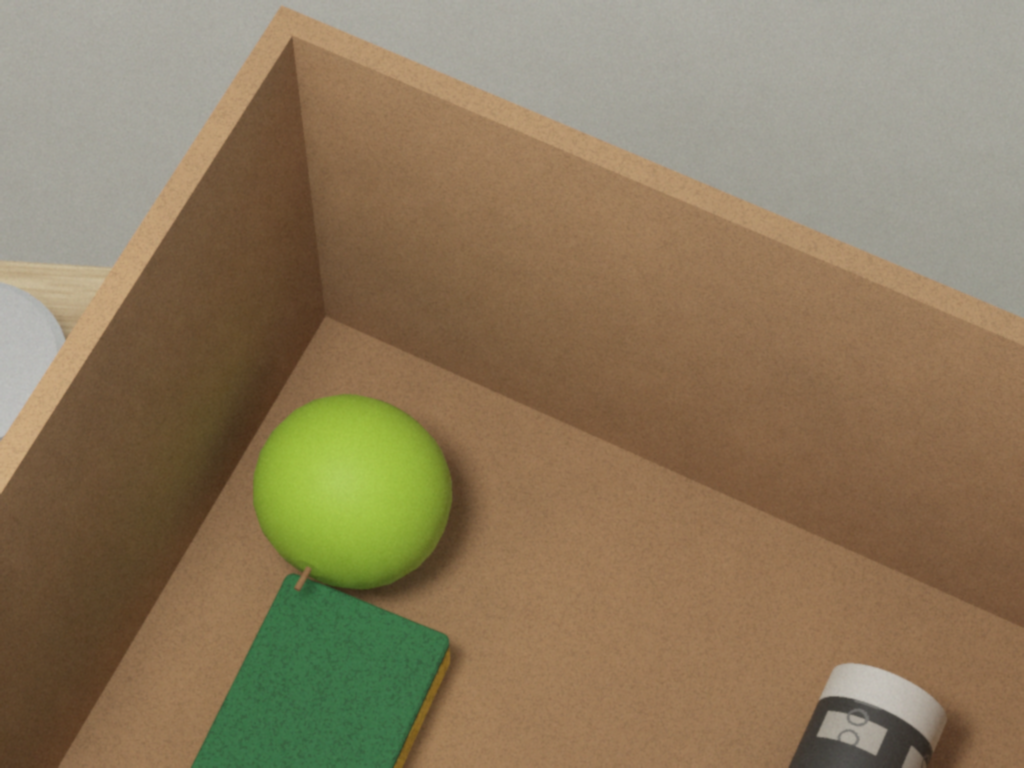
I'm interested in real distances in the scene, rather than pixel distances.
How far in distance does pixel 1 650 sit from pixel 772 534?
1.104 ft

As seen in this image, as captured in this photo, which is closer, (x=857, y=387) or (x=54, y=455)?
(x=54, y=455)

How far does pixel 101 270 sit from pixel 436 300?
170 mm

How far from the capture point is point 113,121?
161.2 centimetres

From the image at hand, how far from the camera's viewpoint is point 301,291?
1.033 metres

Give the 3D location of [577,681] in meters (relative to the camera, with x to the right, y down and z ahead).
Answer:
(0.027, 0.122, 1.011)

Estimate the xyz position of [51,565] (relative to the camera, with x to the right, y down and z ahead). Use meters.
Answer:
(-0.165, 0.065, 0.884)

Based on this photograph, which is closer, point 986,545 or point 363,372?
point 986,545

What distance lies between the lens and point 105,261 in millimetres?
1785

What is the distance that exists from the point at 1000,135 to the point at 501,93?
316mm

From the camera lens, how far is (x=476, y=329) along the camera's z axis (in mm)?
1024

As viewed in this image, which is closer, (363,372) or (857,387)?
(857,387)

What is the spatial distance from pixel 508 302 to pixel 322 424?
0.292ft

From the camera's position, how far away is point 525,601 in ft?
3.366

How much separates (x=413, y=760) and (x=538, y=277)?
7.97 inches

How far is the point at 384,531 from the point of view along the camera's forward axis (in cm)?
96.8

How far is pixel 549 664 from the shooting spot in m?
1.014

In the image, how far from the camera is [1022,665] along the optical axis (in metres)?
1.016

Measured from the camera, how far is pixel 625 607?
1025mm

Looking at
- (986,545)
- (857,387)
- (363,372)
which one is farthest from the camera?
(363,372)

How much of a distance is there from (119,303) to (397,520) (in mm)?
176

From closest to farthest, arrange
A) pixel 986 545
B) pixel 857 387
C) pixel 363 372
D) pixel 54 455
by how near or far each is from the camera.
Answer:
pixel 54 455
pixel 857 387
pixel 986 545
pixel 363 372

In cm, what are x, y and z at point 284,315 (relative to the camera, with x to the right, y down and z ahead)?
(-9.4, -2.8, 102.5)
